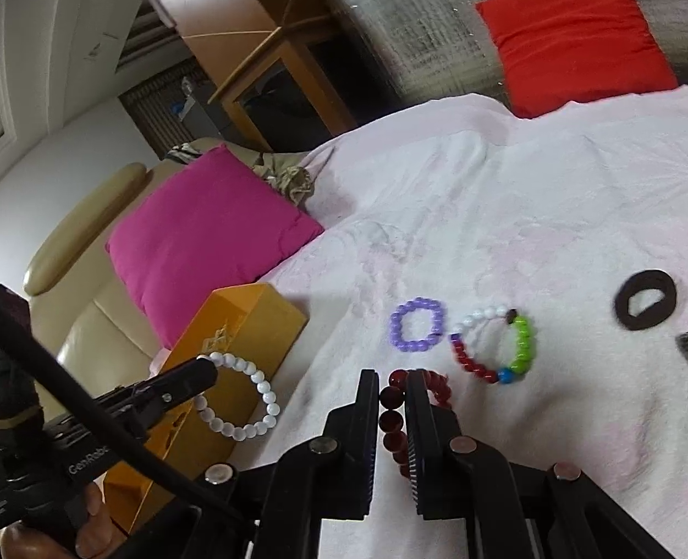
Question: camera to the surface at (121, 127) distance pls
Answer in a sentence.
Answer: The range from the camera to the surface at (121, 127) is 345.0 cm.

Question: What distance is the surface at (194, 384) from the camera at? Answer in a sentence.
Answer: Seen from the camera, the surface at (194, 384) lies at a depth of 18.4 cm.

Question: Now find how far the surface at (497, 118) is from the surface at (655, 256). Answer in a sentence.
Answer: Going straight from the surface at (655, 256) to the surface at (497, 118) covers 44.1 cm.

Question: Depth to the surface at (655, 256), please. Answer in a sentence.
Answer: The surface at (655, 256) is at a depth of 16.2 cm.

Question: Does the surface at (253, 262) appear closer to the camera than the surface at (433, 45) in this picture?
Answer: yes

